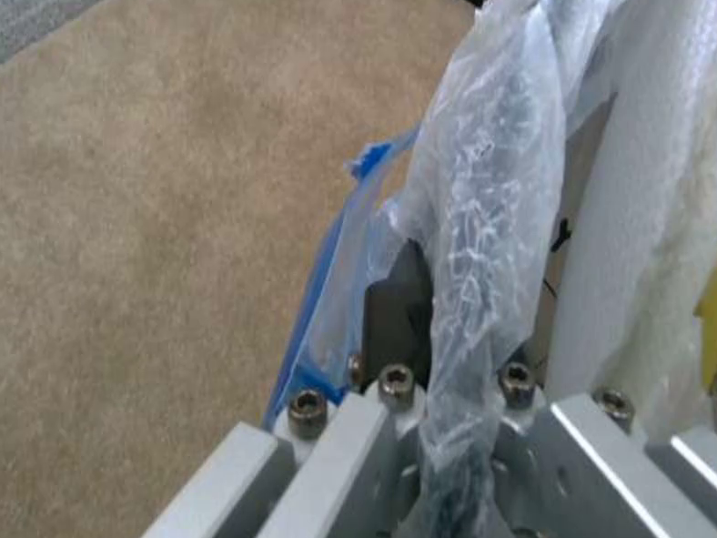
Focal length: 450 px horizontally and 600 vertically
depth reading for the point at column 133, row 361: 41.5cm
the point at column 48, row 440 depth (from camera): 36.9cm
d_depth(the point at column 13, row 435, the point at column 593, row 536): 29.3cm
nearest to cam (the point at column 425, row 215|the point at column 29, row 268): The point at column 425, row 215
viewer distance to the point at column 28, row 170: 47.9cm
